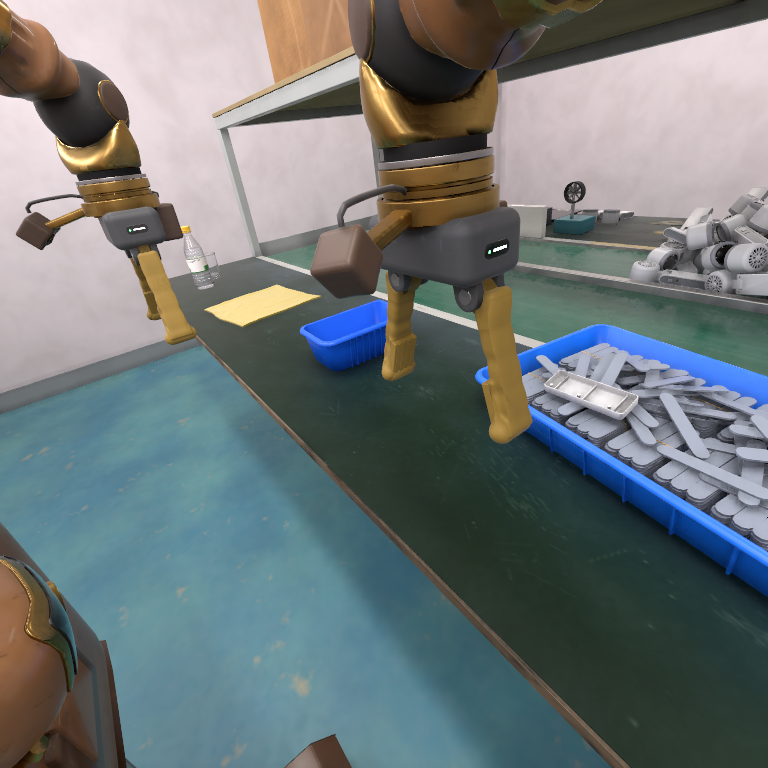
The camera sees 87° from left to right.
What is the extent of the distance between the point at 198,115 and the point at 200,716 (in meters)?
3.05

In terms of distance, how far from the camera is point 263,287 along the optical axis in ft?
4.61

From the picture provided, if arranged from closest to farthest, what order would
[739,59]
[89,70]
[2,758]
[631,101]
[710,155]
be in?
[2,758]
[89,70]
[739,59]
[710,155]
[631,101]

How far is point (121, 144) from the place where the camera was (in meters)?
0.37

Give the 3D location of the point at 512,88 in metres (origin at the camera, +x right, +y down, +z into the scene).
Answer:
(1.219, -2.803, 3.819)

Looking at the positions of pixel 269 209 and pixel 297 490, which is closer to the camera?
pixel 297 490

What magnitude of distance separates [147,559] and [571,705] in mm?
1498

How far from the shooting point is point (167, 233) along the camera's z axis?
1.423 feet

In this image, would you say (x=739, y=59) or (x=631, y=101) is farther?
(x=631, y=101)

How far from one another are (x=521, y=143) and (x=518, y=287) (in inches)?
145.01

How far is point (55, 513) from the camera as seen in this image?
64.92 inches

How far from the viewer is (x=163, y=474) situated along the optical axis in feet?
5.83

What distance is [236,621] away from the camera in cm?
116.5

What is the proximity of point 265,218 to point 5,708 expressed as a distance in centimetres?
324.8

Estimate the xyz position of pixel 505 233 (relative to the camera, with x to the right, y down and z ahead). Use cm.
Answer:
(6.4, -7.9, 21.2)

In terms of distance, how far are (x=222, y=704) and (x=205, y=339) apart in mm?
907

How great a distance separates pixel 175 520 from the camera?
5.031ft

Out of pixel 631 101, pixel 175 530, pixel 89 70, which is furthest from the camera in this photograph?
pixel 631 101

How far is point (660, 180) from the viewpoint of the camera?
3180 mm

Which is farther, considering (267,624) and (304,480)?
(304,480)

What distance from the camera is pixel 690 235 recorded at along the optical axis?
3.148 feet

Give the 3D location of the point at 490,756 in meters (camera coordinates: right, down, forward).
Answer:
(0.224, 0.784, 0.847)

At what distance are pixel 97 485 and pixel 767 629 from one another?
2147 millimetres
